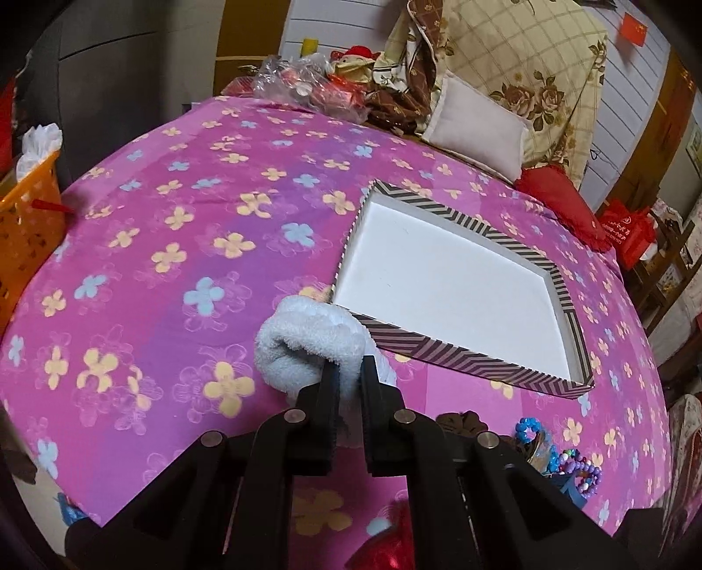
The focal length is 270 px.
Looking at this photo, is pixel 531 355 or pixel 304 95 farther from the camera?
pixel 304 95

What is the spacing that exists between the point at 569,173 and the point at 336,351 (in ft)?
4.239

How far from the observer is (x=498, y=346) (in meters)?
0.261

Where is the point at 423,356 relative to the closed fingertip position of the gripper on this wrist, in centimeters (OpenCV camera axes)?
(6.2, 1.8, 9.0)

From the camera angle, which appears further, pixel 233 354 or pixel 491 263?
pixel 491 263

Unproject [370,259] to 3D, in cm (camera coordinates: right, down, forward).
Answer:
(2.0, -3.8, 29.1)

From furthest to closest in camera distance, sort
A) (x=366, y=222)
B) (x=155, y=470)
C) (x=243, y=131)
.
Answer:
(x=243, y=131)
(x=366, y=222)
(x=155, y=470)

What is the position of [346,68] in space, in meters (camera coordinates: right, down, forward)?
(-0.018, -0.833, 0.733)

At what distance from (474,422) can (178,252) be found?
324 millimetres

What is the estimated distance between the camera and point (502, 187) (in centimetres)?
59.5

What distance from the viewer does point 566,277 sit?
16.60 inches

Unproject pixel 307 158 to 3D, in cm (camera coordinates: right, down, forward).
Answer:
(-7.6, -23.8, 42.5)

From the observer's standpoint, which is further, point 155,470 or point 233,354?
point 233,354

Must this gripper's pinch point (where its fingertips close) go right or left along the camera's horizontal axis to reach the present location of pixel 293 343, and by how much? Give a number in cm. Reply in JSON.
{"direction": "left", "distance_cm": 2.4}

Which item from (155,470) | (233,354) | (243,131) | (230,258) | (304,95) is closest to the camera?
(155,470)

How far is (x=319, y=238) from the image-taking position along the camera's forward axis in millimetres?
297

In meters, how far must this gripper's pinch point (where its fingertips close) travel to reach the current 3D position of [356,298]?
0.127

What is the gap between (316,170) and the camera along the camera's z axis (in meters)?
0.403

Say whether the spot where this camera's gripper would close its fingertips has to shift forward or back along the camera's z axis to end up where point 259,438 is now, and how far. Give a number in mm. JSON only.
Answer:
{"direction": "back", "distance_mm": 64}

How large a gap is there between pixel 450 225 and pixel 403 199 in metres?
0.078

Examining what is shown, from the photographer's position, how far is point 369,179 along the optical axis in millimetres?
421

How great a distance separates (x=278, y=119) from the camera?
0.541m

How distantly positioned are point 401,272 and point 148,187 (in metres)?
0.377

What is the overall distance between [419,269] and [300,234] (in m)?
0.140

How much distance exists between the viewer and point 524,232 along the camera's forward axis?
478 millimetres

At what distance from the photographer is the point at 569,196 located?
661 mm

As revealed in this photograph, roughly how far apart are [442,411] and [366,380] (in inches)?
5.66
